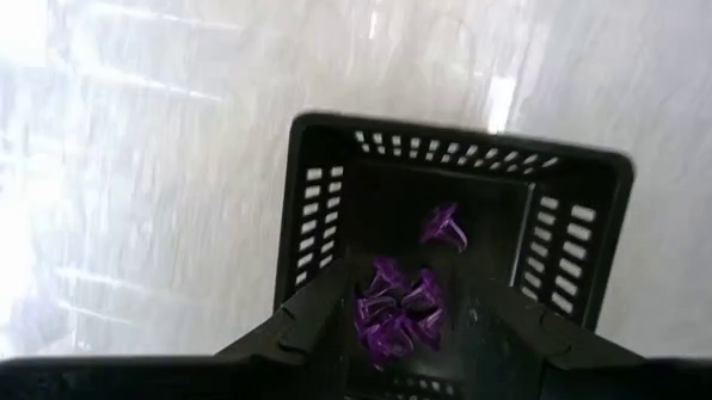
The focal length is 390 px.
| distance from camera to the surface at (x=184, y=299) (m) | 0.21 |
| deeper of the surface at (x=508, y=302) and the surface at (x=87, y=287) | surface at (x=87, y=287) |
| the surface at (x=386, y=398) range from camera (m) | 0.20 |
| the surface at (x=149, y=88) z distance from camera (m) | 0.20 |
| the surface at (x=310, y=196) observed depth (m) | 0.15 |
